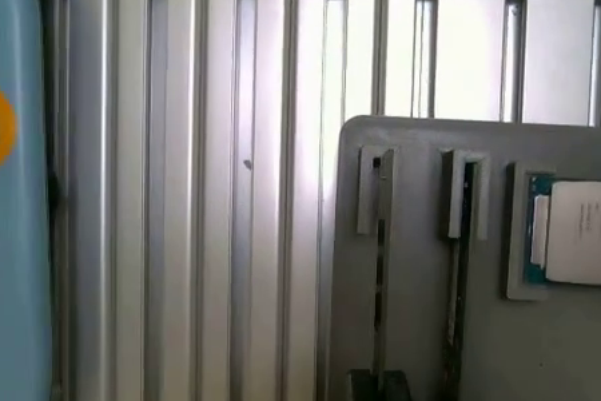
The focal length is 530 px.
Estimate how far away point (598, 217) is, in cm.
21.5
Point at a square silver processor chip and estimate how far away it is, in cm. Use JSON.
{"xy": [594, 215], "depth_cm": 21.5}
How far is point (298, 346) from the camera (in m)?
0.242
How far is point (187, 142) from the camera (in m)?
0.238
